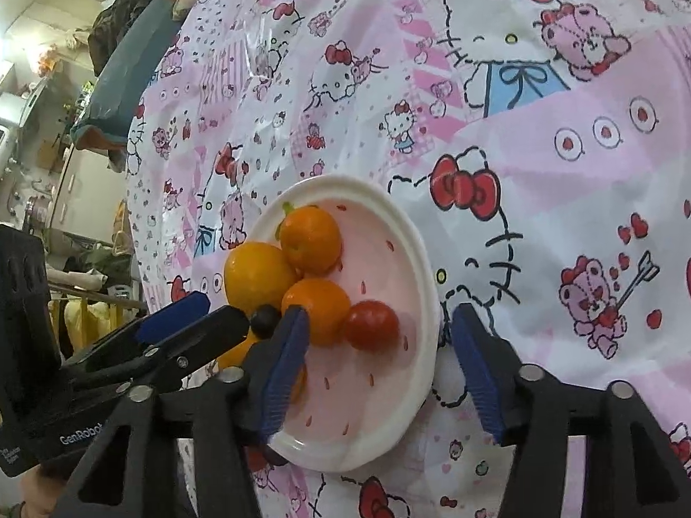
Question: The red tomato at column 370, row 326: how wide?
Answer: approx. 3.2 centimeters

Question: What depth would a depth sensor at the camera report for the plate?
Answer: approx. 18.4 centimeters

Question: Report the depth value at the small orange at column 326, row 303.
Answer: approx. 18.6 centimeters

